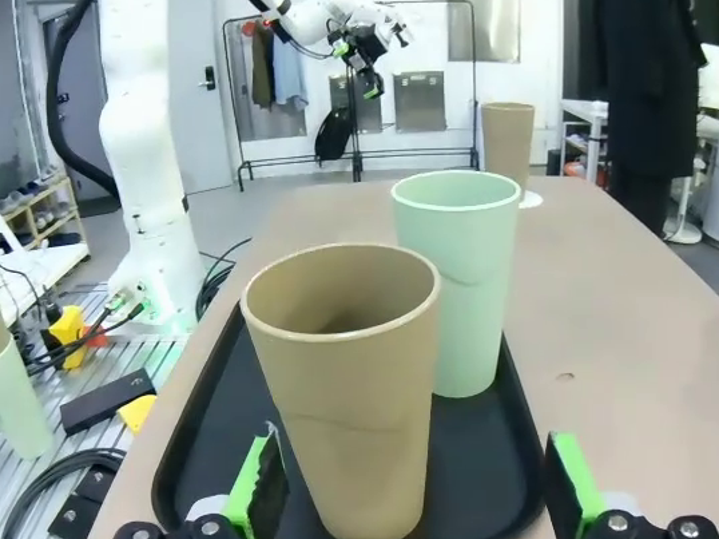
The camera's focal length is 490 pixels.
From the camera, how far is the tray at column 485, row 460, in metres?
0.314 m
From the camera, how far is the tan cup at column 340, row 317, in metres?
0.251 m
From the camera, how far is the mint cup at column 456, row 216, in metres?
0.282 m
Estimate the tan cup at column 340, row 317's real width, not how big it looks in the image. Give it in metres.
0.071 m
